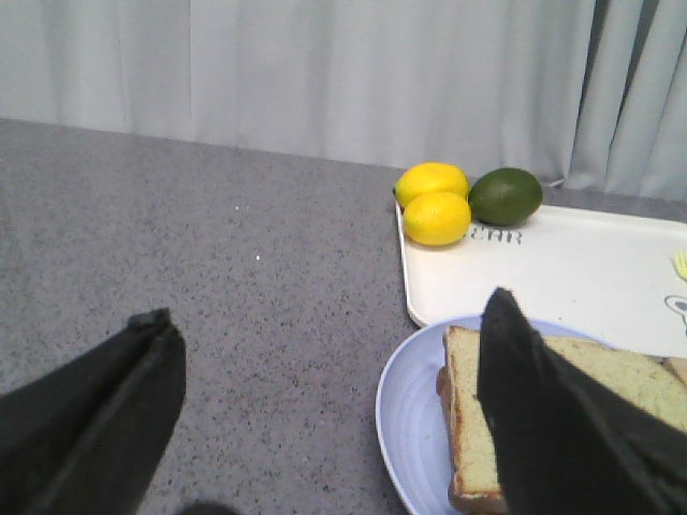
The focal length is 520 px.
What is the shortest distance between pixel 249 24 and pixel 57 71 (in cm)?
26.8

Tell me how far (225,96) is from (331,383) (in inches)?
18.26

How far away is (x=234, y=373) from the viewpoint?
370mm

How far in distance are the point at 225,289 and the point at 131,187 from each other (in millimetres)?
223

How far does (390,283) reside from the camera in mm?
487

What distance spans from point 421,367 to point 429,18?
453 mm

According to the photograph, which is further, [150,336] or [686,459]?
[150,336]

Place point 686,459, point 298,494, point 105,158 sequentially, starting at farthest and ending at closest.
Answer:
point 105,158
point 298,494
point 686,459

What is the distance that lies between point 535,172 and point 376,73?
267 mm

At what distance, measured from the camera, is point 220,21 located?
25.80 inches

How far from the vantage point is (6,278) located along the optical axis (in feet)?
1.421

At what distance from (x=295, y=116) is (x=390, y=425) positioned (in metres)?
0.491

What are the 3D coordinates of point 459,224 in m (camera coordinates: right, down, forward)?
(0.117, -0.009, 0.533)

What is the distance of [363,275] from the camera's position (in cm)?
49.4

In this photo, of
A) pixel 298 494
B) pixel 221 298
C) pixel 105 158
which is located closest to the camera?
pixel 298 494

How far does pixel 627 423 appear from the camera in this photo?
0.239ft

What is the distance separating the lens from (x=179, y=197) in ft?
1.933

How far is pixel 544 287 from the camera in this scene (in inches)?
20.05

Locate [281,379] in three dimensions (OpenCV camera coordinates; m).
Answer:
(-0.044, 0.102, 0.370)

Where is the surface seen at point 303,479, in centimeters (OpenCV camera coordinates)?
(-2.4, 14.2, 30.6)

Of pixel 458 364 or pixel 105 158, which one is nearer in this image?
pixel 458 364

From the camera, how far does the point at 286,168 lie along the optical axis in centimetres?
69.6

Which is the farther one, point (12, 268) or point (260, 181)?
point (260, 181)
